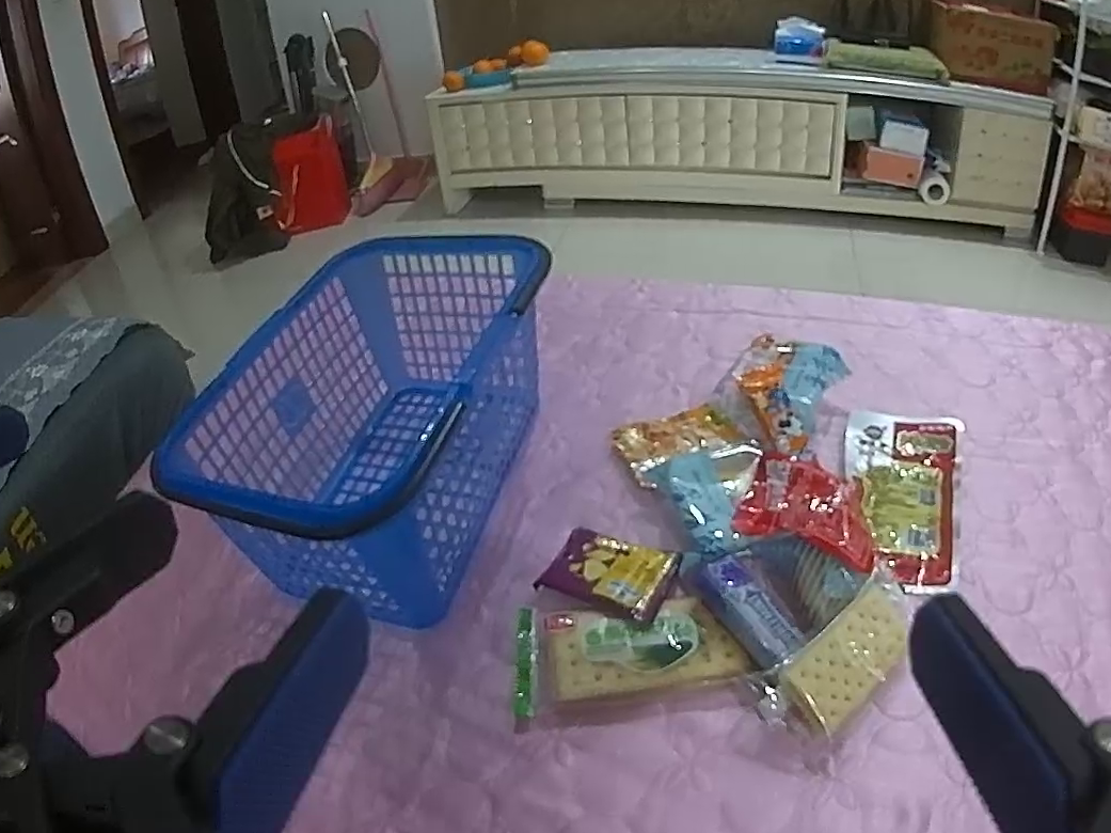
Prompt: Panning a tight window horizontally from the purple packet at pixel (606, 574) toward the red packet at pixel (804, 511): is that a pan to the left or right?
A) left
B) right
Response: B

Prompt: To push the empty blue plastic basket at pixel (361, 420) off the nearer of the photo's left and right edges, which side of it do I poke, right or left?
A) left
B) right
Response: B

Prompt: Should the operator aim the camera further right or left to push the empty blue plastic basket at pixel (361, 420) out of the frame sooner?
A) left
B) right
Response: B

Prompt: If you edit the photo so the purple packet at pixel (606, 574) and the red packet at pixel (804, 511) trade places, would the purple packet at pixel (606, 574) then be on the right or left of the red packet at pixel (804, 511)?
A) right
B) left
Response: A

